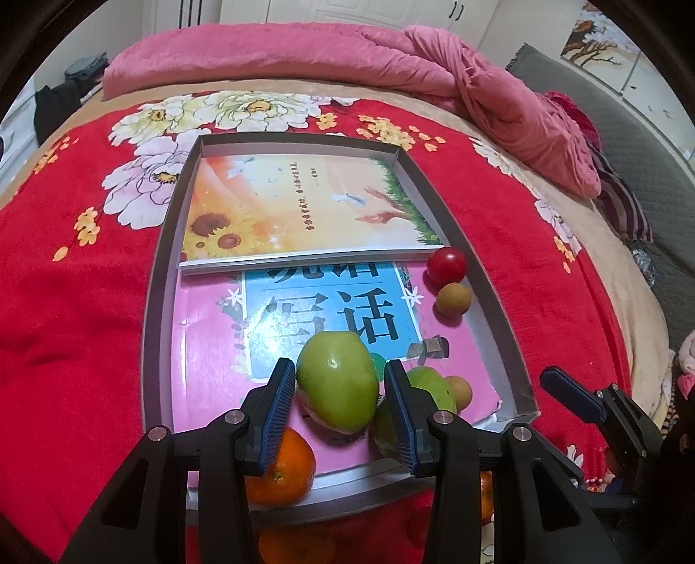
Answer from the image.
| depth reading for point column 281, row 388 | 9.8 cm |
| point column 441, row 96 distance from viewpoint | 54.8 cm |
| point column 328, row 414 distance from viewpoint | 11.1 cm |
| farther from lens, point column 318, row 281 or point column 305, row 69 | point column 305, row 69 |
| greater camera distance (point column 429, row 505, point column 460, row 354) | point column 460, row 354 |
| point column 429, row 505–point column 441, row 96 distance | 83.4 cm |
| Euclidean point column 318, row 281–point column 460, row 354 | 11.7 cm |
